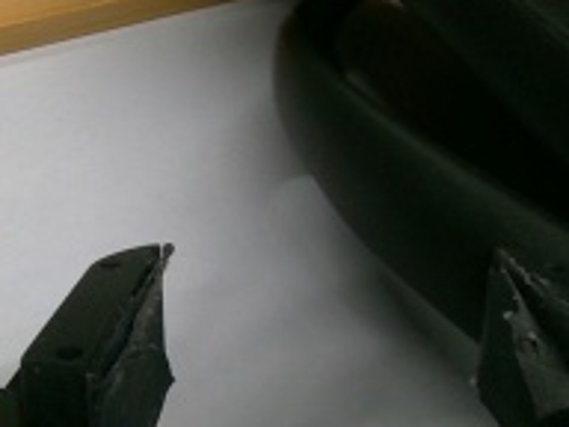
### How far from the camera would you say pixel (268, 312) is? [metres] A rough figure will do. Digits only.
0.15

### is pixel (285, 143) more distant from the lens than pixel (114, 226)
yes

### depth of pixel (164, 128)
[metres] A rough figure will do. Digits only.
0.18

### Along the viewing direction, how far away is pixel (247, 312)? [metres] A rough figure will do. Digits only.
0.15

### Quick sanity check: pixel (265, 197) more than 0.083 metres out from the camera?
yes

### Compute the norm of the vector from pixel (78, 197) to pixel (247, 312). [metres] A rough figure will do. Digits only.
0.05

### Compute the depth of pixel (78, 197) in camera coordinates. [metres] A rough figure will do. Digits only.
0.16

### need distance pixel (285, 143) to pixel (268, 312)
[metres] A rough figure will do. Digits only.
0.05

